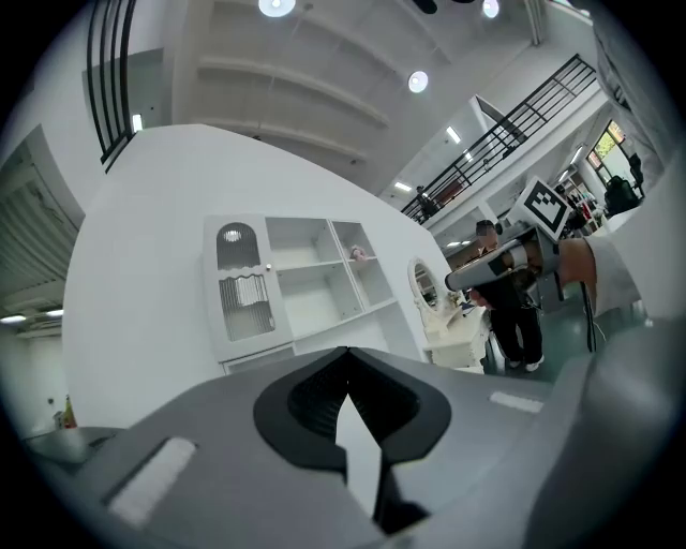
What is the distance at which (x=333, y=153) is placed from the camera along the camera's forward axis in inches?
159.48

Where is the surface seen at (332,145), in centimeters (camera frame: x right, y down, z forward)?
(-30.6, -349.8, 375.5)

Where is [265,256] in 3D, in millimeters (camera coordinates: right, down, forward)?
(-353, -72, 683)

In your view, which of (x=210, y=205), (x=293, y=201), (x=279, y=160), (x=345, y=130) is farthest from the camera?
(x=345, y=130)

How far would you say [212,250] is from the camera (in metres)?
0.57

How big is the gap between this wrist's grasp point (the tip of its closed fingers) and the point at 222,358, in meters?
0.60

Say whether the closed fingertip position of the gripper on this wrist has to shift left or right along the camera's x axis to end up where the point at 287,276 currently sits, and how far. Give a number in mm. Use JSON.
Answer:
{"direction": "left", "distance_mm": 298}

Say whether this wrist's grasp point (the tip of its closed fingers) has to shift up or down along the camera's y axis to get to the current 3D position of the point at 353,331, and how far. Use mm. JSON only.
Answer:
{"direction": "down", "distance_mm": 330}

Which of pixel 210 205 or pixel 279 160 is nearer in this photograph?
pixel 210 205

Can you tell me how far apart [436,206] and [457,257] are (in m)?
3.29

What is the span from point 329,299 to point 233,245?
0.63 meters

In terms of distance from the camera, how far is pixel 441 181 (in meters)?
3.87

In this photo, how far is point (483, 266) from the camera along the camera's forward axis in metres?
0.16

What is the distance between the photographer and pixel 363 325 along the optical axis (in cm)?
107.0

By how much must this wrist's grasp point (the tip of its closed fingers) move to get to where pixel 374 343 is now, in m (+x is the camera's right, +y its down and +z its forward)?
(0.203, 0.437, 0.943)

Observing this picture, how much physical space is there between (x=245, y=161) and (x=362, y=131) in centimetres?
401.7

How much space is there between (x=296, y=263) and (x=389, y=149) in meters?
4.95

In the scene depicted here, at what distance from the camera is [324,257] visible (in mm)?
1064

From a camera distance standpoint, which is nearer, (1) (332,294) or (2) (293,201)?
(1) (332,294)

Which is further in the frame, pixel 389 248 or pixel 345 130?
pixel 345 130

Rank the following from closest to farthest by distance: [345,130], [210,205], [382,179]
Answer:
1. [210,205]
2. [345,130]
3. [382,179]

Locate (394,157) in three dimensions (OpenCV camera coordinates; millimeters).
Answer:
(1520, -3457, 4109)

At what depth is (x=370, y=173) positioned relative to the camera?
15.540 ft

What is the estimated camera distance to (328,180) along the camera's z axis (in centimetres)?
160.7

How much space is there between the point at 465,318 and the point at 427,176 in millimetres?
5408

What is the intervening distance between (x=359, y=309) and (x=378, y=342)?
402 mm

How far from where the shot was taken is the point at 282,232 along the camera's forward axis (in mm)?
943
